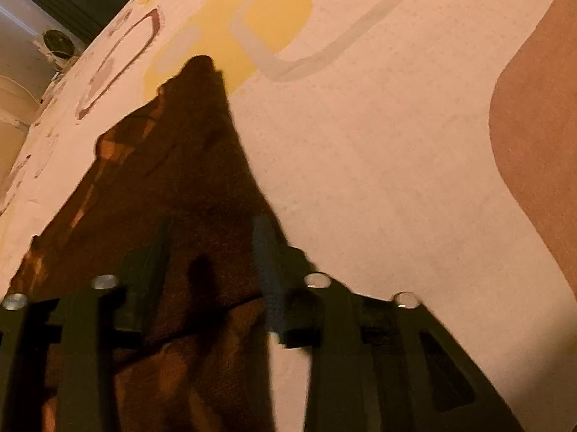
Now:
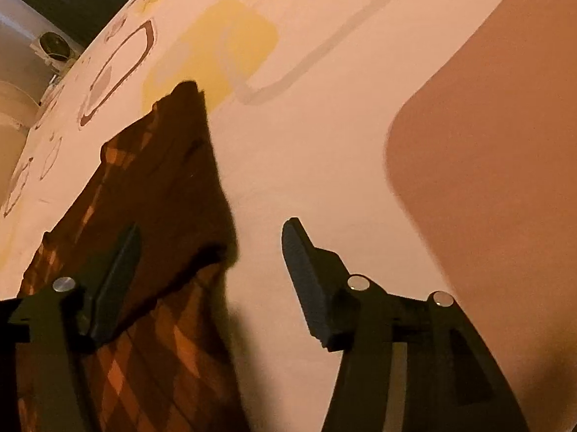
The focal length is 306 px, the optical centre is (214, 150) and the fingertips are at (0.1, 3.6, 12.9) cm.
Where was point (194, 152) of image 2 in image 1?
[214, 143]
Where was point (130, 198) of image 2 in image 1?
[125, 201]
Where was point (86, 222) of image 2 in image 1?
[74, 227]
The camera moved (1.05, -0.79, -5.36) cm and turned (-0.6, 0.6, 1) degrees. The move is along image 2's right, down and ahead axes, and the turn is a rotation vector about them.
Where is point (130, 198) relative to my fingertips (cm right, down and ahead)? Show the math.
Same point in image 1: (125, 201)
Lens distortion: small
Corrected for the turn = (125, 201) rotated by (0.6, -0.6, -1) degrees = (123, 199)
Shift in x = 123 − 130 = -7 px, too small to triangulate
Depth by eye ≈ 24.8 cm
Right of the camera ≈ -7.1 cm
Down from the camera ≈ 4.0 cm
Offset = (right, down, depth) − fingertips = (-7.1, 4.0, 24.8) − (0.1, 3.6, 12.9) = (-7.2, 0.4, 11.9) cm
Would the fingertips close on that exact spot? no
